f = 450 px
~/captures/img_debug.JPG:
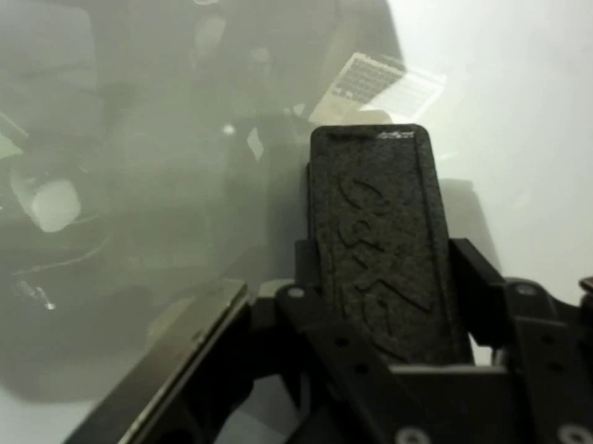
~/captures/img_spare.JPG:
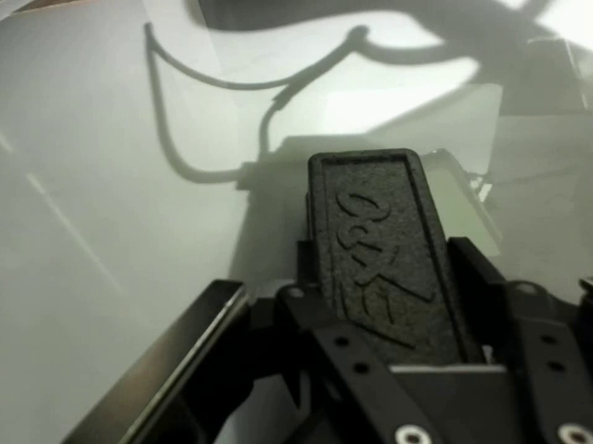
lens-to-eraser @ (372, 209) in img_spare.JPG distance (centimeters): 16.8
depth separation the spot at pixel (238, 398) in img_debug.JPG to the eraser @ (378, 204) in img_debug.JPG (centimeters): 4.8
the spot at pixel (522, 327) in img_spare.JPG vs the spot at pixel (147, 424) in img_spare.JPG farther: spot at pixel (522, 327) in img_spare.JPG
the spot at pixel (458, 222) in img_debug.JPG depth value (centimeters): 21.4
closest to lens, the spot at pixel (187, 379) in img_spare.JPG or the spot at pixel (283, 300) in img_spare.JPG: spot at pixel (187, 379) in img_spare.JPG
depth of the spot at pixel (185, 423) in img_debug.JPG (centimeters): 8.1
